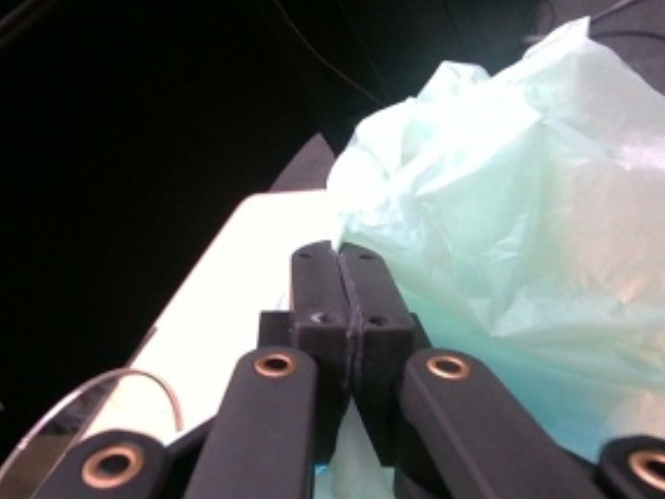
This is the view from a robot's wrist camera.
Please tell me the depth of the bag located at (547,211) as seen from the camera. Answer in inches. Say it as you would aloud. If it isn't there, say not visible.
five inches
